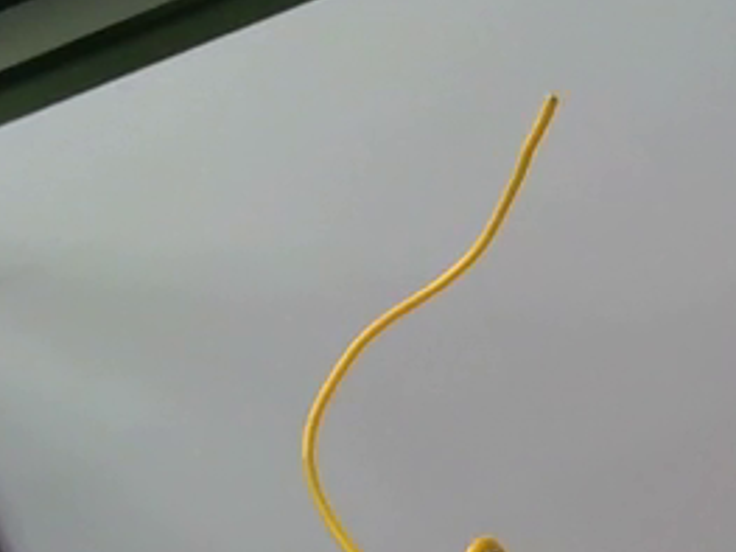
- the spot at pixel (132, 261) depth (from camera): 76.1 cm
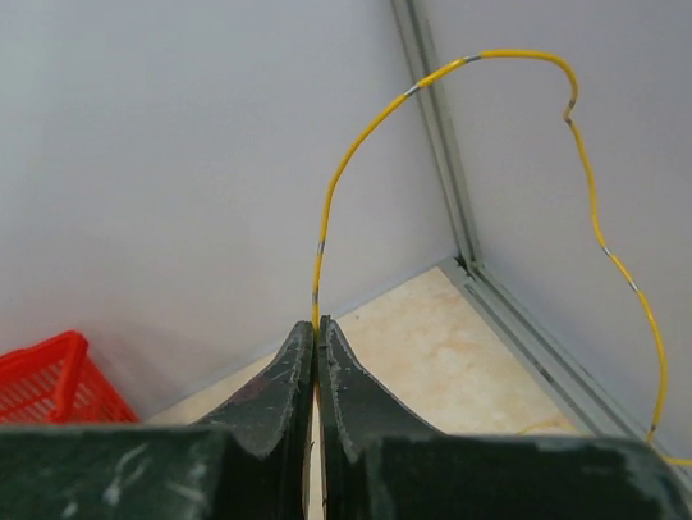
- the spot at pixel (188, 479) depth (from camera): 3.1 cm
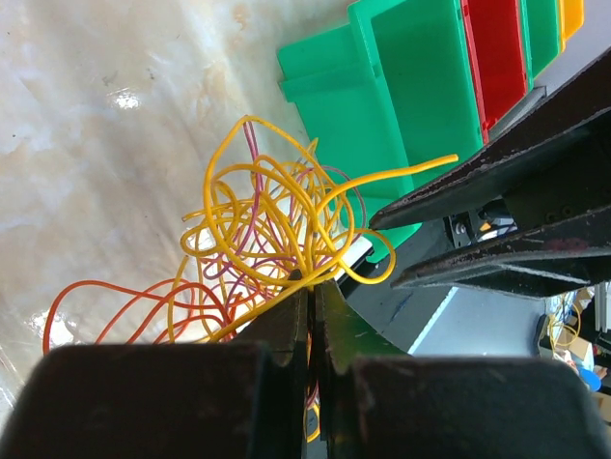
- the spot at pixel (521, 97) depth (from camera): 37.7 cm
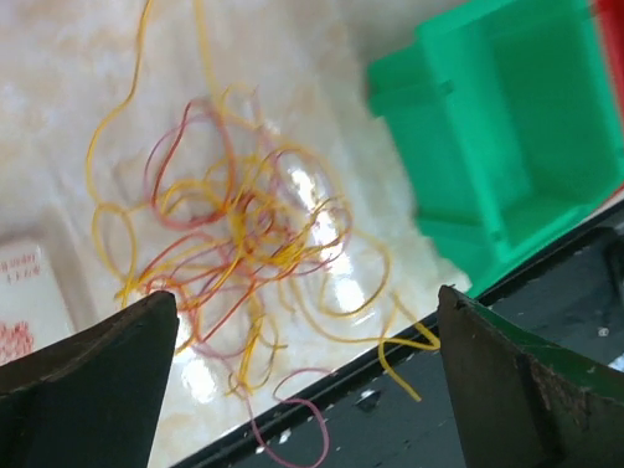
- the spot at pixel (480, 66) depth (from camera): 35.7 cm
